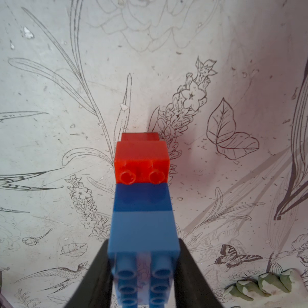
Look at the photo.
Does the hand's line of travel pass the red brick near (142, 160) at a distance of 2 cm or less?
No.
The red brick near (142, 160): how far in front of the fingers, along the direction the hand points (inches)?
1.0 in.
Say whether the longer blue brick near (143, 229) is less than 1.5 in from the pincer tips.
Yes.
